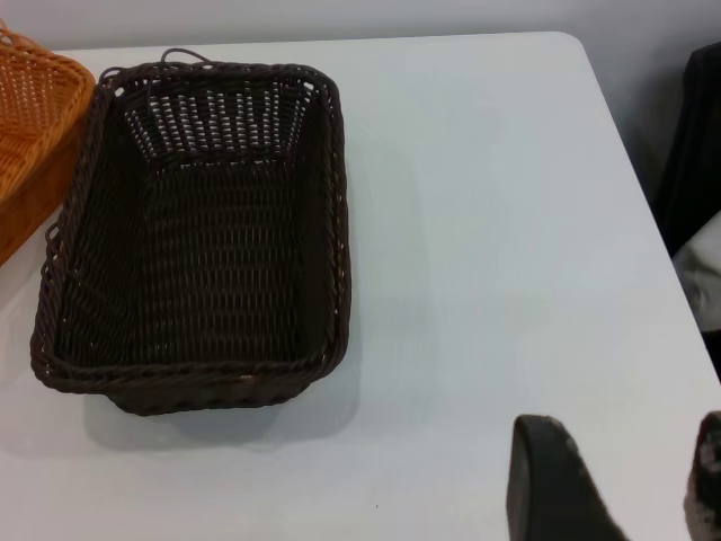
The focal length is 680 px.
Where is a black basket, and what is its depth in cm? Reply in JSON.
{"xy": [196, 230], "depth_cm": 57.9}
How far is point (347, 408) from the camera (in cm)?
49.7
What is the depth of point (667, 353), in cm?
52.2
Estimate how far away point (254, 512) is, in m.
0.458
